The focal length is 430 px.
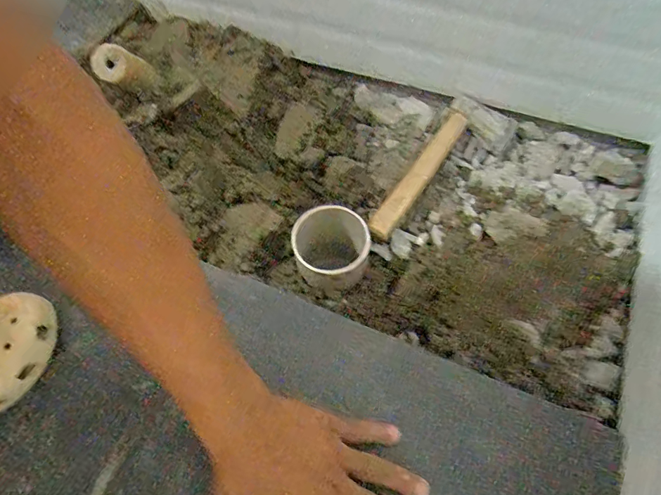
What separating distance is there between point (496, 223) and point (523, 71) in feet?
0.793

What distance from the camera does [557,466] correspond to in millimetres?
377

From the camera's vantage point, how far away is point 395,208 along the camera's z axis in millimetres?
572

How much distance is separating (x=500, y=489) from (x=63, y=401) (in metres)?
0.412

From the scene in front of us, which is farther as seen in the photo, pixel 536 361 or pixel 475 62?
pixel 475 62

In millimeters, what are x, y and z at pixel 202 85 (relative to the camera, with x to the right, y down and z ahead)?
(-185, -235, 620)

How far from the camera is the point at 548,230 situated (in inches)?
20.94

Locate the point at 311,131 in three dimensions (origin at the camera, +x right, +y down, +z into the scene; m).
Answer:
(-0.027, -0.164, 0.607)

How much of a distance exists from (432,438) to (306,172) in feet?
1.206

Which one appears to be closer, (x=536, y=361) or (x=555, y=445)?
(x=555, y=445)

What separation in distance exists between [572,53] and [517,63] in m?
0.085

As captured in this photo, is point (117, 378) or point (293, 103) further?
point (293, 103)

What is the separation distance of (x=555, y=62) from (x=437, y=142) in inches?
7.01

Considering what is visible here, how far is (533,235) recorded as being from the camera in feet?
1.748

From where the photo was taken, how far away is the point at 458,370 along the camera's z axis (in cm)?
40.7

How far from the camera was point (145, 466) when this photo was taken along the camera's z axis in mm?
382

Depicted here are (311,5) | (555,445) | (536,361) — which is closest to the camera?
(555,445)

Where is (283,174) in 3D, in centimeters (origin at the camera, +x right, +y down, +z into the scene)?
(-6.5, -10.1, 59.3)

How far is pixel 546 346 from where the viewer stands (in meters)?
0.472

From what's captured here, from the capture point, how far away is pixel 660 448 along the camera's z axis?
0.352 m

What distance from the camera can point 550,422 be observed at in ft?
1.283

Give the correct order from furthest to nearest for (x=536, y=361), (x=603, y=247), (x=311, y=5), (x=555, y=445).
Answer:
(x=311, y=5) > (x=603, y=247) > (x=536, y=361) > (x=555, y=445)

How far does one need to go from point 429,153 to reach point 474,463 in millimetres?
407
